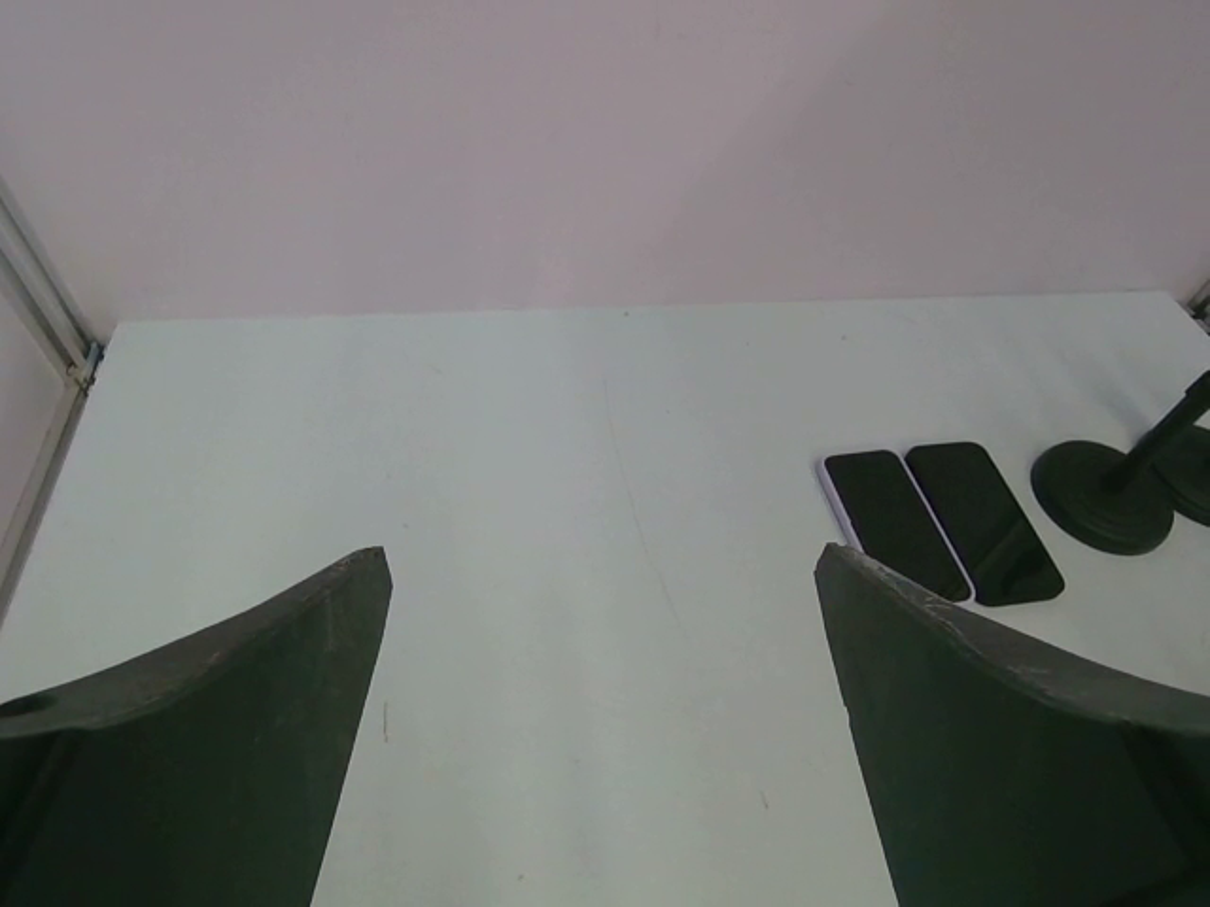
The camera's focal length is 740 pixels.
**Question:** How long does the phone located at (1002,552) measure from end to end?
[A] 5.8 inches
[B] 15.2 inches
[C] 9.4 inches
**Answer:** A

